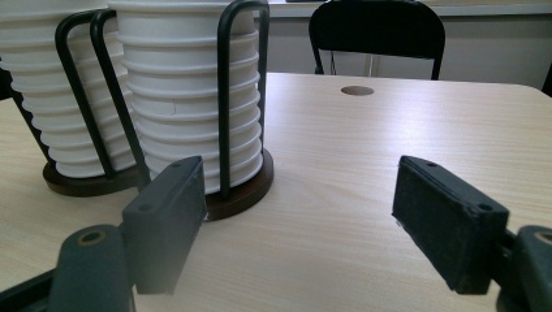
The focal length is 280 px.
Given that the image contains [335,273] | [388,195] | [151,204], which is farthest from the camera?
[388,195]

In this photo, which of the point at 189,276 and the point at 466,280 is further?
the point at 189,276

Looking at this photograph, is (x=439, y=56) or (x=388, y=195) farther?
(x=439, y=56)

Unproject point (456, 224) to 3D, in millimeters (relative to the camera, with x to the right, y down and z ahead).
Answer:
(46, 18, 72)

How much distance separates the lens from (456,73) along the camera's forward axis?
1362 mm

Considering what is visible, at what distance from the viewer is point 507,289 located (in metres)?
0.065

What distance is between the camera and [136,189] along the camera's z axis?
229 millimetres

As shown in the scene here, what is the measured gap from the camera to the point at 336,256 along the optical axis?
0.537ft

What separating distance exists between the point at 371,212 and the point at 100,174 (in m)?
0.210

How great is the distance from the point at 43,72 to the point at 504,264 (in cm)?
24.8

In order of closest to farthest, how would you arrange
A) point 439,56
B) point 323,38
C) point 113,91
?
1. point 113,91
2. point 439,56
3. point 323,38

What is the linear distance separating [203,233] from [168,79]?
0.321 feet

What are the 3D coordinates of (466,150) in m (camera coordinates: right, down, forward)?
(0.180, -0.005, 0.264)

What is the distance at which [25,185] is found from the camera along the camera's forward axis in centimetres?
24.1

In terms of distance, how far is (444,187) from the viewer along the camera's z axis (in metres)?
0.077

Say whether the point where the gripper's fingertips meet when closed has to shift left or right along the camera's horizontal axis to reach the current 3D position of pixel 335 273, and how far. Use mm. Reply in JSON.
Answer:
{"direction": "right", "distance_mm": 24}

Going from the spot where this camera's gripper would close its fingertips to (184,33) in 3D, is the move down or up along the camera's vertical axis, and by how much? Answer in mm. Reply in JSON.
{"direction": "up", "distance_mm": 70}

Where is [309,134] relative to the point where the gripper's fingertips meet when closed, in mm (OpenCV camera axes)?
(28, -29, 194)

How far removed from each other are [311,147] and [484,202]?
214 mm

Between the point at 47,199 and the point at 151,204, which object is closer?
the point at 151,204

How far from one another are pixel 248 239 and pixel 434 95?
361mm

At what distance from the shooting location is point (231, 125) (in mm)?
180

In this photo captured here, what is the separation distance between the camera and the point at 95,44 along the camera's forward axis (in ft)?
0.541

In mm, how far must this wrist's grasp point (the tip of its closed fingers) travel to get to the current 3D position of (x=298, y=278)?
72

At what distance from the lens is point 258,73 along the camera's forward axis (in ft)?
0.630

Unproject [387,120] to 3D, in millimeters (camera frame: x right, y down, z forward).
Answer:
(131, -41, 331)
